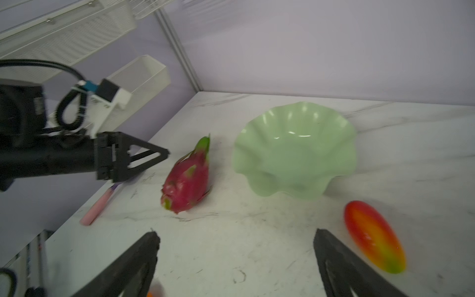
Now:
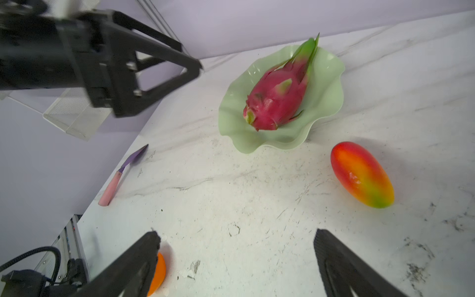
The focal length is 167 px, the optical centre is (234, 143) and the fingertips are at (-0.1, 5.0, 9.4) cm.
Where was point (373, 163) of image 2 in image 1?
[386, 227]
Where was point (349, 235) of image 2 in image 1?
out of view
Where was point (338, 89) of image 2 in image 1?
[352, 151]
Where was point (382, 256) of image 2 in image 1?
out of view
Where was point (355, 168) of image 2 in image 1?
[370, 229]
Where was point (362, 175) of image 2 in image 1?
[378, 237]
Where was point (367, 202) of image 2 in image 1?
[380, 265]
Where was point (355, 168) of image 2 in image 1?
[370, 230]
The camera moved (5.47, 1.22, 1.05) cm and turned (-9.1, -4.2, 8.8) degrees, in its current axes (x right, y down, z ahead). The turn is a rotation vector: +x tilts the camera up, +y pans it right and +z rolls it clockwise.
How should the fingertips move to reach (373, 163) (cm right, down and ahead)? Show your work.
Match in image 1: (386, 227)
Lens distortion: small
With the camera's turn undone = (386, 227) rotated by (9.1, 4.2, -8.8) degrees = (410, 176)
Parallax in x = 410 − 373 = 37 px
Pixels from centre = 410 − 234 = 176 px
Depth = (focal length × move right − pixels from centre × move ahead) / parallax = (167 × 5.47 − 176 × 1.05) / 37 = (913.49 − 184.8) / 37 = 728.69 / 37 = 19.7 cm
Right of the camera = (x − centre x) × depth / focal length = (373 − 234) × 19.7 / 167 = 16.4 cm
Down from the camera = (y − centre y) × depth / focal length = (163 − 143) × 19.7 / 167 = 2.4 cm
Offset = (right, down, depth) − fingertips = (16.4, 2.4, 19.7) − (-0.1, 5.0, 9.4) = (16.5, -2.6, 10.3) cm
Between the fingers? no
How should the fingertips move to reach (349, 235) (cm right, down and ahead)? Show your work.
Match in image 1: out of view, so can't triangulate
Estimated depth ≈ 20.4 cm
Right of the camera ≈ 14.1 cm
Down from the camera ≈ 10.5 cm
Offset = (right, down, depth) − fingertips = (14.1, 10.5, 20.4) − (-0.1, 5.0, 9.4) = (14.2, 5.5, 11.0) cm
Between the fingers? no
